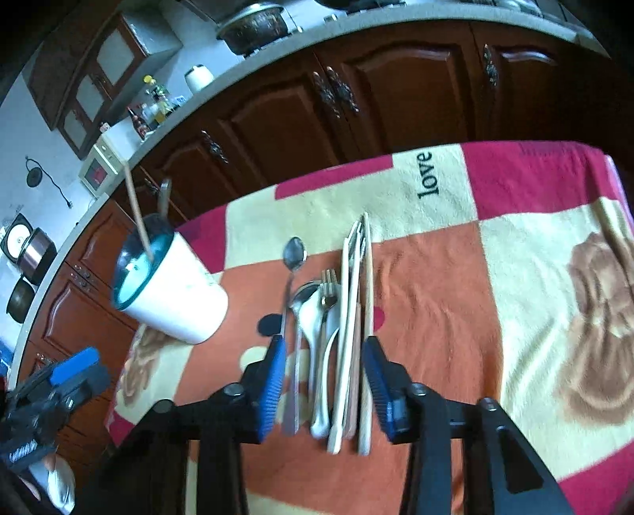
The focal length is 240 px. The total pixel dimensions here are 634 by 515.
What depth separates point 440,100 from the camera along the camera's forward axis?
0.43 m

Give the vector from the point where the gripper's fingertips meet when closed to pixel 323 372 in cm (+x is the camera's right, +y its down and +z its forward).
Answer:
(0.2, 3.7, 5.8)

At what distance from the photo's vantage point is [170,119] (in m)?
0.55

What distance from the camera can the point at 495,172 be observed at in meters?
0.20

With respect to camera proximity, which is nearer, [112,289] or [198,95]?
[112,289]

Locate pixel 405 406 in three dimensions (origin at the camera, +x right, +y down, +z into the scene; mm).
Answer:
(30, 42, 72)

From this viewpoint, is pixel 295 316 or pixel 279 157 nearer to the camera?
pixel 295 316

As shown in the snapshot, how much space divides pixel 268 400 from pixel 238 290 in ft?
0.82

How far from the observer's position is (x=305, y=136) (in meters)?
0.61

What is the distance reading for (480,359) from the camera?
14.8 centimetres

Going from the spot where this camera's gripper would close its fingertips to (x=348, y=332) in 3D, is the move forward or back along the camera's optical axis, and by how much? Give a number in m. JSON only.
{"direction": "forward", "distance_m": 0.067}

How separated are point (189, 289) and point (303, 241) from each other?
147 mm

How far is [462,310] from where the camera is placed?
0.18 m

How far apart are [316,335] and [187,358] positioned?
0.19 m

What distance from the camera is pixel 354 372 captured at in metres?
0.18

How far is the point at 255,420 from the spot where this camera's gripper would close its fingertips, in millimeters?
66

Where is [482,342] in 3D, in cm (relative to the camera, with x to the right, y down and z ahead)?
(12.6, 4.7, 15.4)

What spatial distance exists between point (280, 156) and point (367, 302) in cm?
63.8

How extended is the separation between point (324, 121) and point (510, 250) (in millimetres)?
580

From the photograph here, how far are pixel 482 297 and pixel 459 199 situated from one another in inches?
4.25

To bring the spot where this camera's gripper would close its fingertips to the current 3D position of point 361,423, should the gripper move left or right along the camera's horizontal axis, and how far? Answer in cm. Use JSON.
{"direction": "right", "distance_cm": 2.9}

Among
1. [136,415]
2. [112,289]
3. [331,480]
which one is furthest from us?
[136,415]

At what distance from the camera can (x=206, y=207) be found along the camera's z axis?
2.953 feet

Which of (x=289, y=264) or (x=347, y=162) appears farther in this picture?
(x=347, y=162)

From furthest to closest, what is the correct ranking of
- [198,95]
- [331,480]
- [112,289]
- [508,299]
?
[198,95], [112,289], [508,299], [331,480]

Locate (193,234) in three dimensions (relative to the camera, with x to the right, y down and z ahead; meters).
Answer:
(-0.225, -0.085, 0.393)

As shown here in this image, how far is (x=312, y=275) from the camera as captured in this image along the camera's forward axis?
269mm
